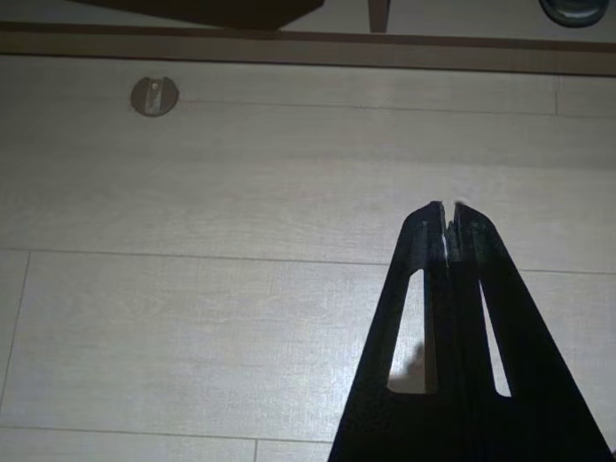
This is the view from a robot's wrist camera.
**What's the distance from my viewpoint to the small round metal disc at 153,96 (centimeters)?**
76.2 centimetres

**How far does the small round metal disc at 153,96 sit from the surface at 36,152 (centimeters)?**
15.7 centimetres

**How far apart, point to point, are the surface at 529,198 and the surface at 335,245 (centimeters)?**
23.8 centimetres

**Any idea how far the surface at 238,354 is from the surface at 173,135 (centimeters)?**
28.4 centimetres

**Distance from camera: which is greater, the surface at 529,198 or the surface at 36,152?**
the surface at 36,152

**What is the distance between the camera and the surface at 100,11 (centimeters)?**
71.8 centimetres

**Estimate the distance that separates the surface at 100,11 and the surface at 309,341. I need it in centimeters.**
45.4 centimetres

